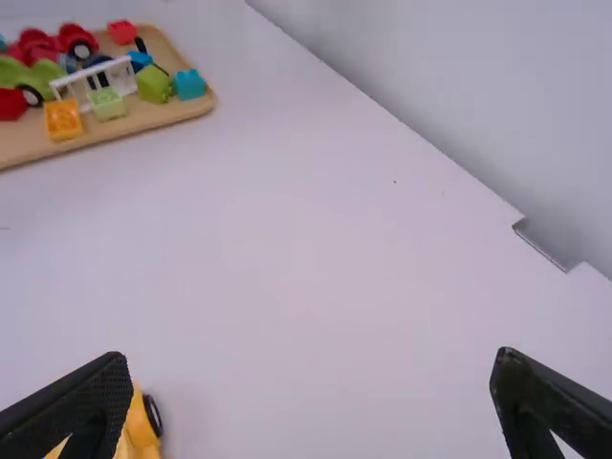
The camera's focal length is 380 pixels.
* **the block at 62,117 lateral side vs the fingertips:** left
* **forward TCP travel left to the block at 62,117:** 343 millimeters
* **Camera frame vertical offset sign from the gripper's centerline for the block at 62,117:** up
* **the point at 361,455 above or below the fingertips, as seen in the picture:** below
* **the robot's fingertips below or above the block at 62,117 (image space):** below
